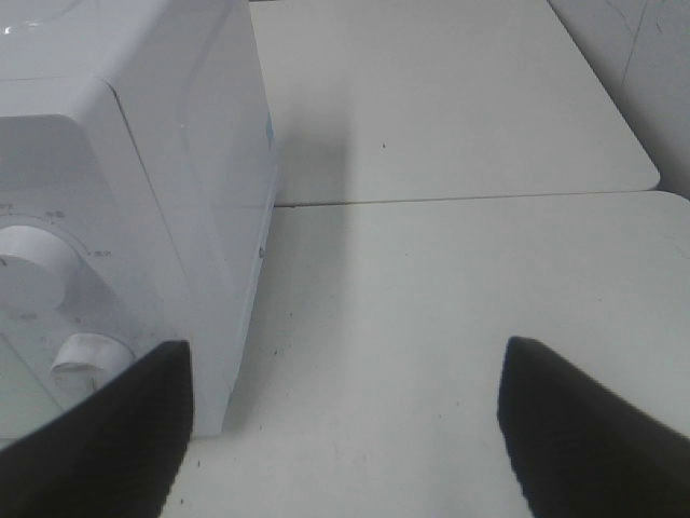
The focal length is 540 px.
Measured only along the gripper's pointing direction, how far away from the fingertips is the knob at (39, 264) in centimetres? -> About 10.9 centimeters.
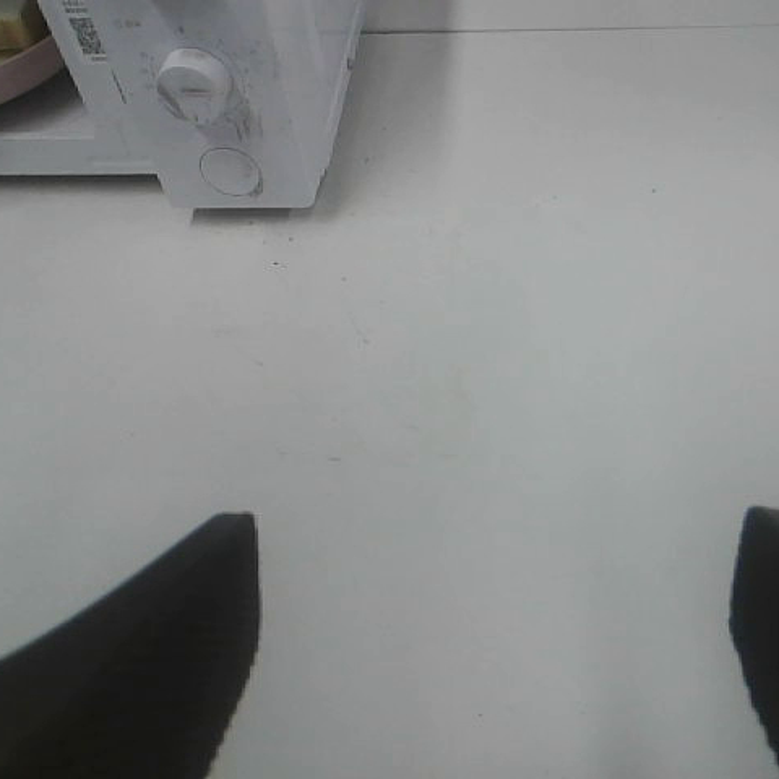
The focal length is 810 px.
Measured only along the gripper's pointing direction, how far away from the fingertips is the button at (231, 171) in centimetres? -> About 40.9 centimeters.
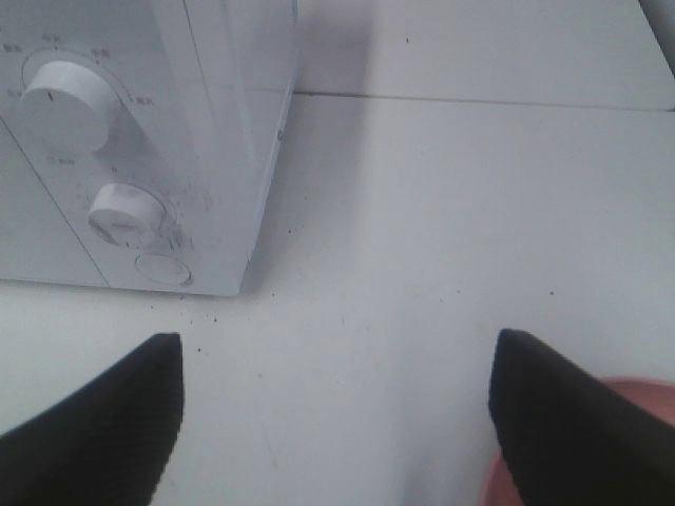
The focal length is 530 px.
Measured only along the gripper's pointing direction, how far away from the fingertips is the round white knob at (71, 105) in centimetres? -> About 13.0 centimeters.
